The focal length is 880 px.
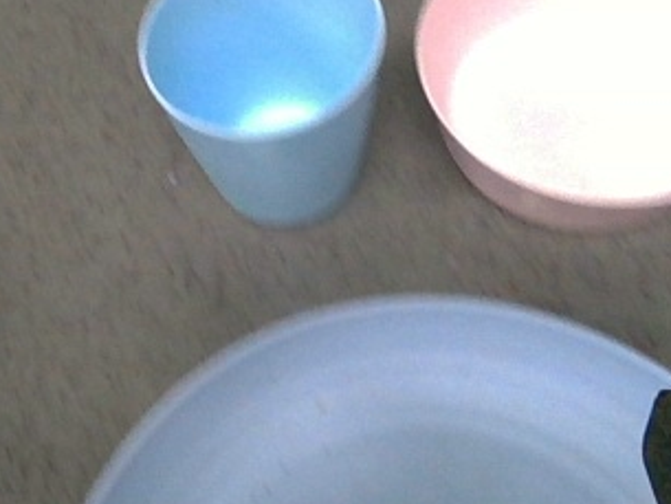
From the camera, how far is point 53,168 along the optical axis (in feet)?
1.158

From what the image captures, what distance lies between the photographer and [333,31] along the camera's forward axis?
0.300 meters

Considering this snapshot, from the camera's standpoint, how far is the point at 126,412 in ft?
1.006

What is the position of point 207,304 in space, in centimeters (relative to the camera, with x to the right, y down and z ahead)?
(-4.7, 1.9, 32.2)

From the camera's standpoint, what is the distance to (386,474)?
28.8cm

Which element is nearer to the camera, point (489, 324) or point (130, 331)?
point (489, 324)

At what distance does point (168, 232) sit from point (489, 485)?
0.147m

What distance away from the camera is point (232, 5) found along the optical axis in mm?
295

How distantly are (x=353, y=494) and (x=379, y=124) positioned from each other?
5.62 inches

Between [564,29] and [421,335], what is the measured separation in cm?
14.3

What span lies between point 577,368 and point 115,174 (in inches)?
7.38

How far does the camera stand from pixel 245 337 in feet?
1.036

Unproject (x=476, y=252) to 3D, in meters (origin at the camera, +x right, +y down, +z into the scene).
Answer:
(0.049, 0.000, 0.325)

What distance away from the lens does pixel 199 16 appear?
29.0 centimetres

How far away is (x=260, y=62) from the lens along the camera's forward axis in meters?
0.318

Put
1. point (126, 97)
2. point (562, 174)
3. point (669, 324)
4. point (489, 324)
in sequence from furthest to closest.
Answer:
1. point (126, 97)
2. point (562, 174)
3. point (669, 324)
4. point (489, 324)

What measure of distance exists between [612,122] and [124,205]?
7.42 inches

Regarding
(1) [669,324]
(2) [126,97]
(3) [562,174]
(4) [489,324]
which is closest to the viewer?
(4) [489,324]

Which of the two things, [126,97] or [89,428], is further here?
[126,97]

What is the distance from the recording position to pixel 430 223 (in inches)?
13.01

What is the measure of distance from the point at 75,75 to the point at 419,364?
0.196 metres

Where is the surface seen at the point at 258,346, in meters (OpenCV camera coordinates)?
(-0.025, 0.030, 0.282)
